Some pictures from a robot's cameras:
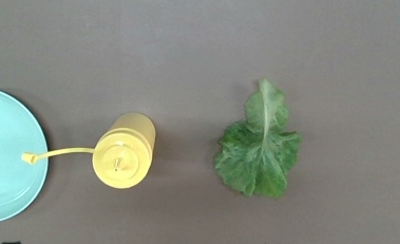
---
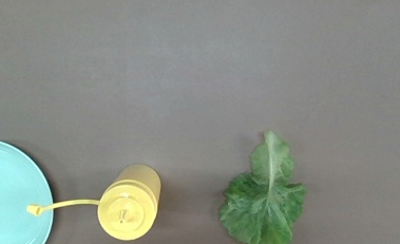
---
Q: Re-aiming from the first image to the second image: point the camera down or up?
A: up
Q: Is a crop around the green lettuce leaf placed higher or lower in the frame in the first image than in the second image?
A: higher
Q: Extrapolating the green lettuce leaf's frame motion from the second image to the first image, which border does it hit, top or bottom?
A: top
